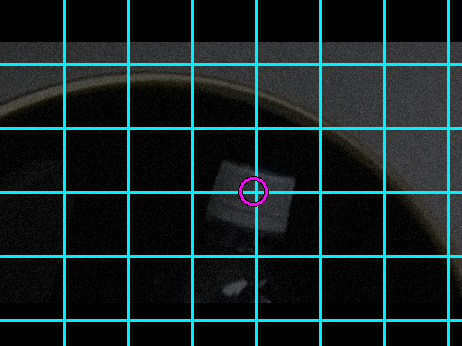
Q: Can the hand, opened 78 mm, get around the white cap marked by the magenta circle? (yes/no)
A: Yes.
